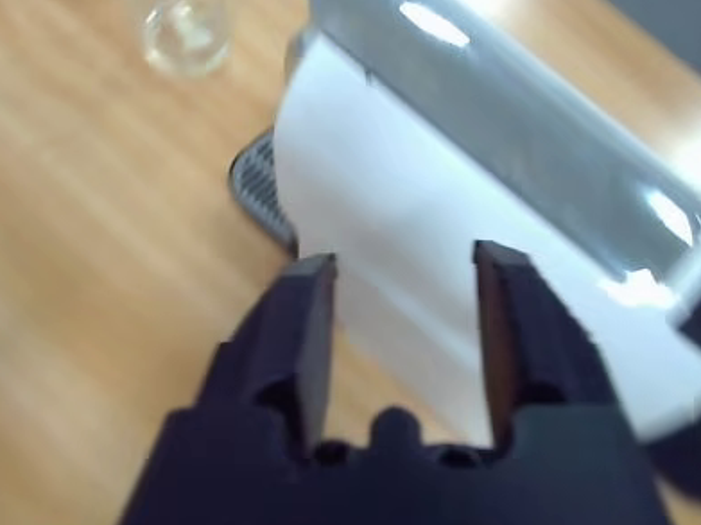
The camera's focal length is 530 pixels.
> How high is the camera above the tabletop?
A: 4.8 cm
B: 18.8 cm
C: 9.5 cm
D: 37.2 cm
D: 37.2 cm
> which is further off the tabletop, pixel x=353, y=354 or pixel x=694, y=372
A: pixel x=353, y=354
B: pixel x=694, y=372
B: pixel x=694, y=372
